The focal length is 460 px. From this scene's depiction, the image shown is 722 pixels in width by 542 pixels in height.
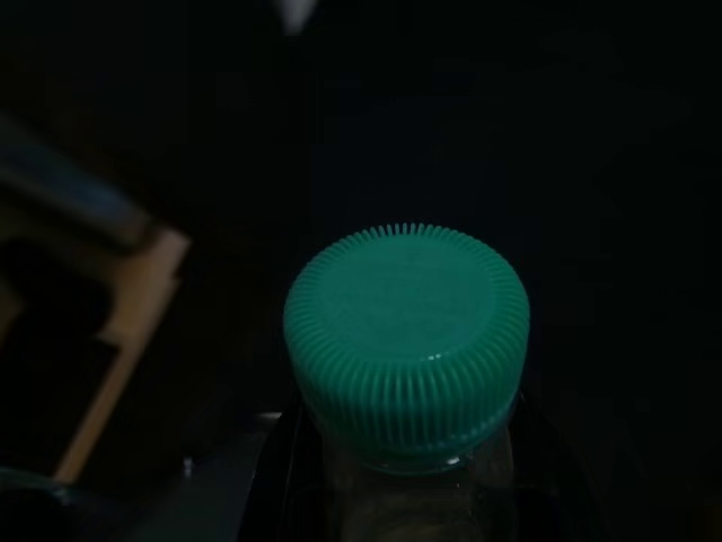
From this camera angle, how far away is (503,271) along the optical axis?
7.4cm

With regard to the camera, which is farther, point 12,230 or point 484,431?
point 12,230

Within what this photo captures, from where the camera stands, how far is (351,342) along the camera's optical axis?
63 mm

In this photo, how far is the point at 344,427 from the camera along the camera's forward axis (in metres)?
0.063

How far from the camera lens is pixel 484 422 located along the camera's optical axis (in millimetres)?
63

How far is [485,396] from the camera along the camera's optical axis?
0.061 metres

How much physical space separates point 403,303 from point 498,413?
2.1 cm

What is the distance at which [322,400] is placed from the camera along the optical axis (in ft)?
0.207

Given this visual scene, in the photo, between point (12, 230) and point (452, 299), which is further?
point (12, 230)

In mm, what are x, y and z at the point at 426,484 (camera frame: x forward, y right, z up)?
(69, 10, -33)

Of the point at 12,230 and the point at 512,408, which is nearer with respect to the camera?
the point at 512,408

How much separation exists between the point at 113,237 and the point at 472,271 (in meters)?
0.849

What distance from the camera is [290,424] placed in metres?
0.079

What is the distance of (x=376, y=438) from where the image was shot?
6.2 centimetres

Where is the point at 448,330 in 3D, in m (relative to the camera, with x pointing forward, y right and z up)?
(0.063, 0.012, -0.009)

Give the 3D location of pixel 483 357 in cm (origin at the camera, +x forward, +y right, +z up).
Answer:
(6.1, 1.6, -1.2)

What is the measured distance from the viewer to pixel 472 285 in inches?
2.73

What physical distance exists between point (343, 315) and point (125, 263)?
816mm

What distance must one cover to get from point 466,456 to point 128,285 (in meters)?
0.806

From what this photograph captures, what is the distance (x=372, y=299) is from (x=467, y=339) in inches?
0.59
